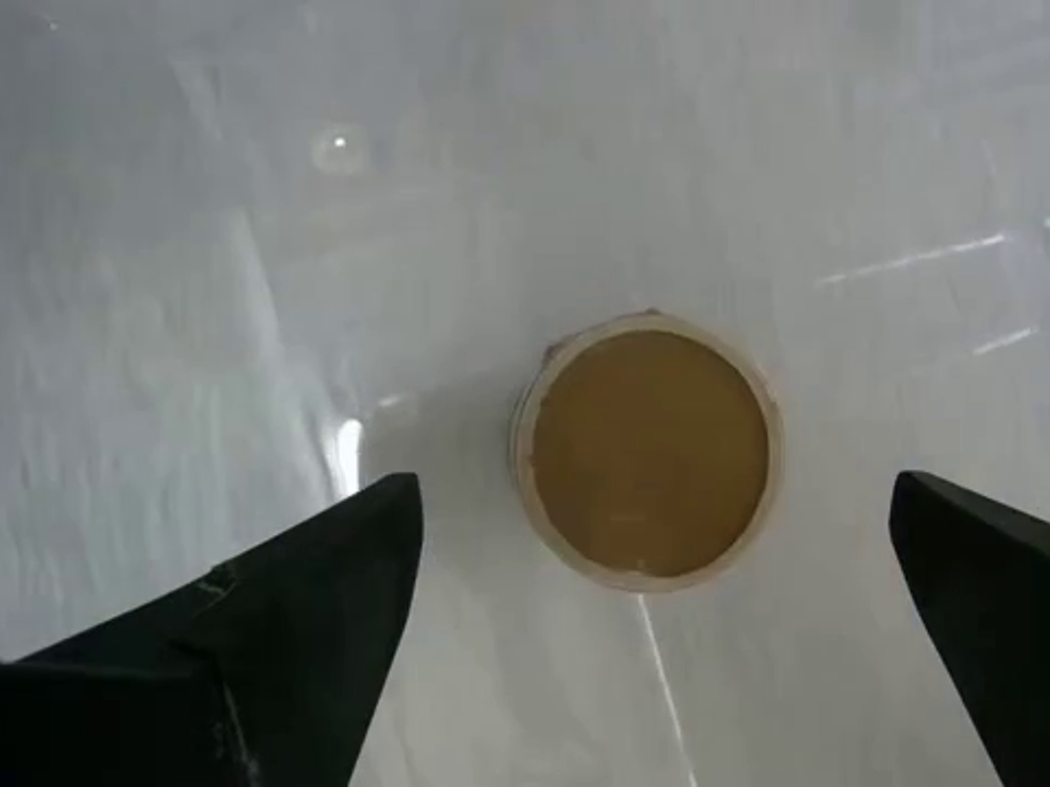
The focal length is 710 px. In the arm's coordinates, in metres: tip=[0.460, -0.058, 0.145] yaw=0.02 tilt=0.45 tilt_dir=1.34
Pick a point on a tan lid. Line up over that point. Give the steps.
Tan lid: pixel (646, 455)
Spot straight below the gripper: (631, 497)
Gap right in the picture ~ 0.003 m
Gap up in the picture ~ 0.009 m
Picture right, in the arm's axes = (cos(yaw), sin(yaw)) = (cos(0.02), sin(0.02)) = (1.000, 0.020)
Picture up, in the arm's axes = (-sin(yaw), cos(yaw)) = (-0.020, 1.000)
Move = gap right * picture right + gap up * picture up = 0.003 * (1.000, 0.020) + 0.009 * (-0.020, 1.000) = (0.003, 0.009) m
New position = tip + move = (0.460, -0.058) + (0.003, 0.009) = (0.463, -0.049) m
Distance to move = sqrt(0.003**2 + 0.009**2) = 0.009 m
Lined up before the move (within 0.02 m)? 0.009 < 0.02, so yes
